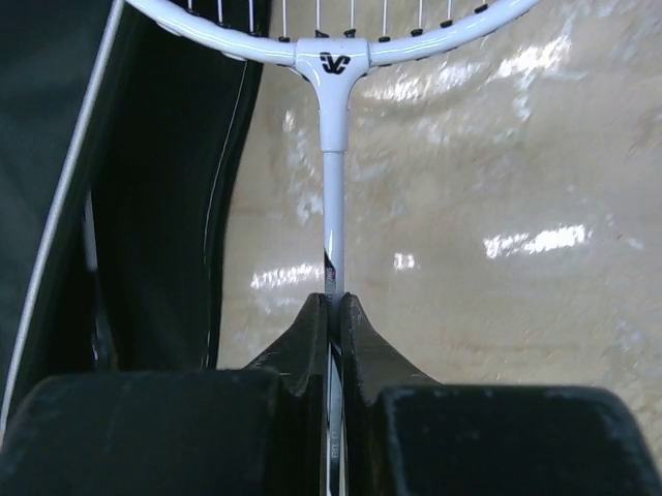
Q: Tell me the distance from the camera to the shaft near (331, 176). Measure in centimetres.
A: 12.5
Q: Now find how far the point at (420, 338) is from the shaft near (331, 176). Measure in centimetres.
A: 15.3
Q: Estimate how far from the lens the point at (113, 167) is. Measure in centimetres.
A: 25.1
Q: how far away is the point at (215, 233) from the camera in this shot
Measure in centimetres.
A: 25.9
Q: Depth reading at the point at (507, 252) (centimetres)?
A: 22.2
